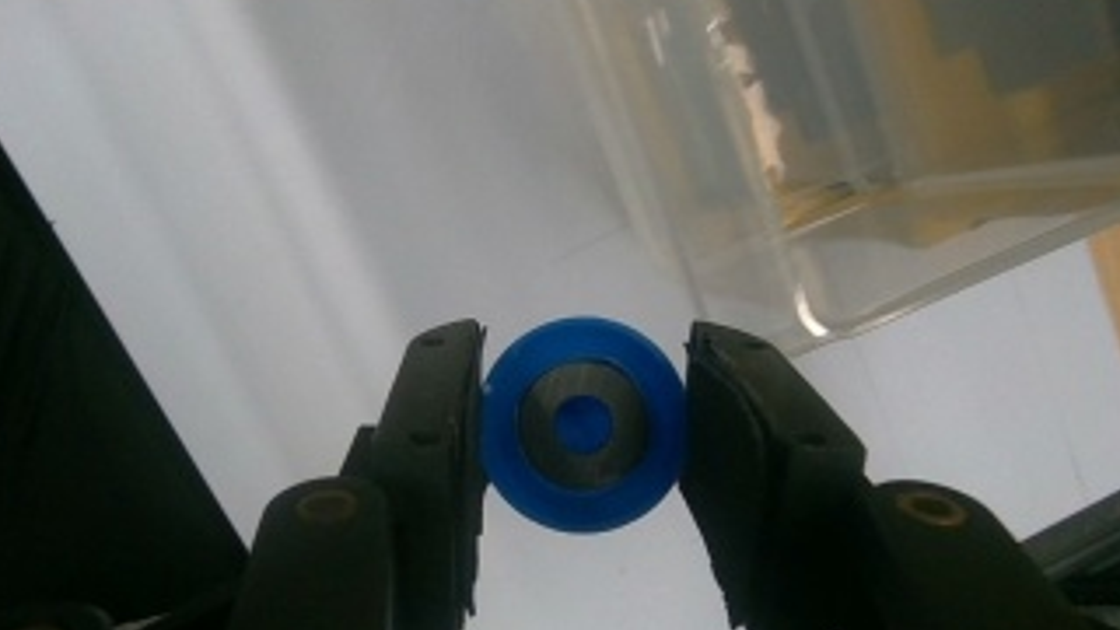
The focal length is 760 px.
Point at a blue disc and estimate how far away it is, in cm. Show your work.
Pixel: (582, 393)
Edge pixels: (582, 320), (582, 530)
Size in pixels = 530 - 320 = 210 px
Actual size ~ 2.5 cm
Distance = focal length * actual size / size in pixels = 760 * 2.5 / 210 = 9.0 cm
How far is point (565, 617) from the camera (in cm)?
43.4
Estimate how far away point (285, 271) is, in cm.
37.9
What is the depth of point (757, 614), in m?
0.082
